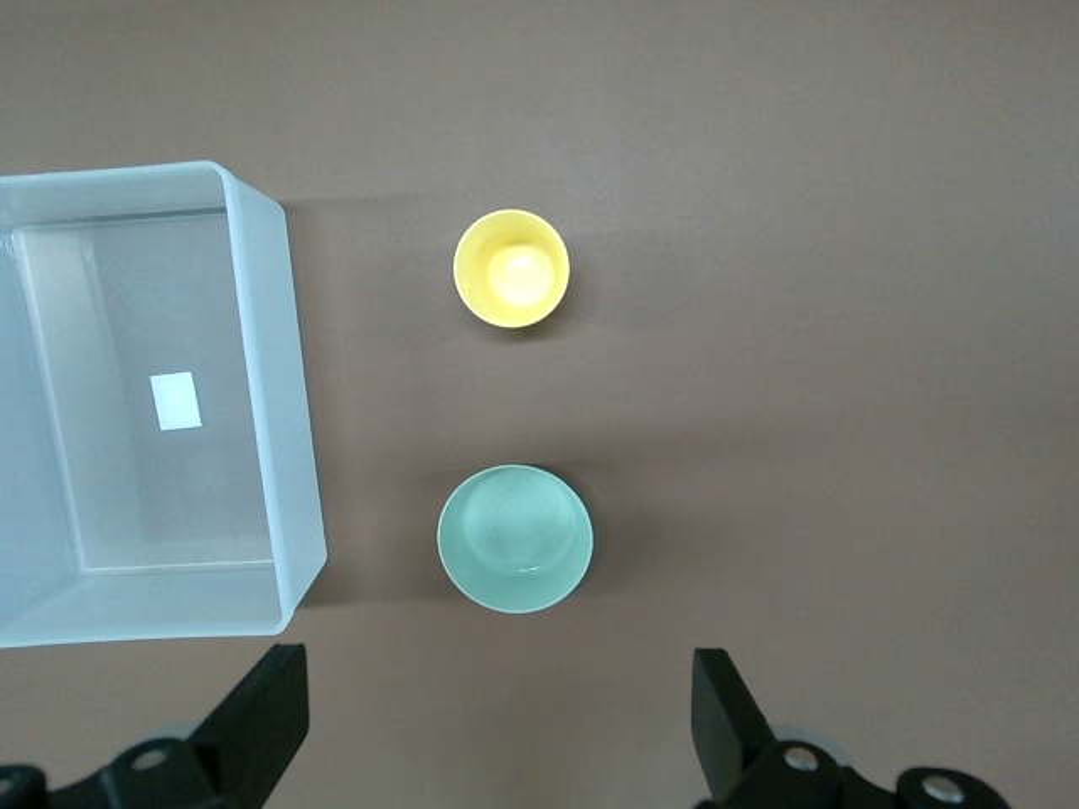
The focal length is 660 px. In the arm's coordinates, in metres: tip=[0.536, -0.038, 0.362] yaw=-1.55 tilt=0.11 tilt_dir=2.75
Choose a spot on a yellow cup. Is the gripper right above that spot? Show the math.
Yellow cup: pixel (511, 262)
Where the gripper would land: (552, 401)
Error right in the picture: about -0.031 m
Error up in the picture: about 0.111 m
Picture right, in the arm's axes = (cos(yaw), sin(yaw)) = (cos(-1.55), sin(-1.55)) = (0.021, -1.000)
Picture up, in the arm's axes = (-sin(yaw), cos(yaw)) = (1.000, 0.021)
Move = error right * picture right + error up * picture up = -0.031 * (0.021, -1.000) + 0.111 * (1.000, 0.021) = (0.110, 0.033) m
Target = tip + move = (0.536, -0.038) + (0.110, 0.033) = (0.646, -0.005) m
Length of the move = sqrt(0.110^2 + 0.033^2) = 0.115 m
Lined up (within 0.02 m)? 0.115 >= 0.02, so no
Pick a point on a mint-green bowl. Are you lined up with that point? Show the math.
Mint-green bowl: pixel (515, 526)
Where the gripper would land: (552, 401)
Error right in the picture: about -0.033 m
Error up in the picture: about -0.106 m
Picture right, in the arm's axes = (cos(yaw), sin(yaw)) = (cos(-1.55), sin(-1.55)) = (0.021, -1.000)
Picture up, in the arm's axes = (-sin(yaw), cos(yaw)) = (1.000, 0.021)
Move = error right * picture right + error up * picture up = -0.033 * (0.021, -1.000) + (-0.106) * (1.000, 0.021) = (-0.107, 0.031) m
Target = tip + move = (0.536, -0.038) + (-0.107, 0.031) = (0.429, -0.007) m
Length of the move = sqrt((-0.107)^2 + 0.031^2) = 0.111 m
Lined up (within 0.02 m)? 0.111 >= 0.02, so no
